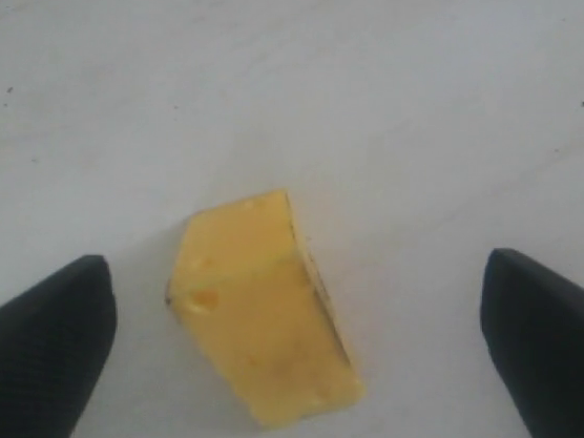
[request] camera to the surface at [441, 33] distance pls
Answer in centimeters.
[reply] 16.3 centimeters.
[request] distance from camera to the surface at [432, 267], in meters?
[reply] 0.161 meters.
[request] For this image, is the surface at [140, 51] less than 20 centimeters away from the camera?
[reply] Yes.
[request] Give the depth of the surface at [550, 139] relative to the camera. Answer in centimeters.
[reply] 16.0 centimeters.
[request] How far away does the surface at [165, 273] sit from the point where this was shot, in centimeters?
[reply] 16.6 centimeters.
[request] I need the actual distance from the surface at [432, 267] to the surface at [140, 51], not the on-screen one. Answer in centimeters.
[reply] 11.7 centimeters.
